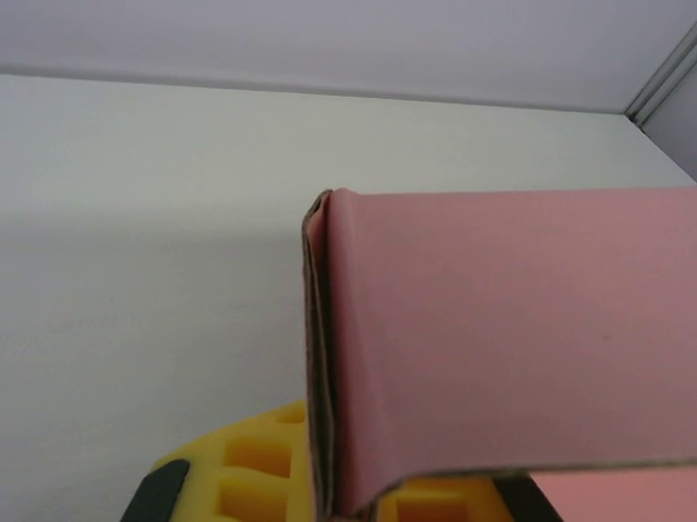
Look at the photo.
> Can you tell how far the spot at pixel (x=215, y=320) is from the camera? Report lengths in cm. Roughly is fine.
29 centimeters.
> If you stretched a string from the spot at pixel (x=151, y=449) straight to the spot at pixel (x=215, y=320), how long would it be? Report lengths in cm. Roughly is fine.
9 centimeters.
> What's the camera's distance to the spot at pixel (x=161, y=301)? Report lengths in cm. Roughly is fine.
28 centimeters.
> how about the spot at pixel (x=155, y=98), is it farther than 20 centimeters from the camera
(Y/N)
Y.
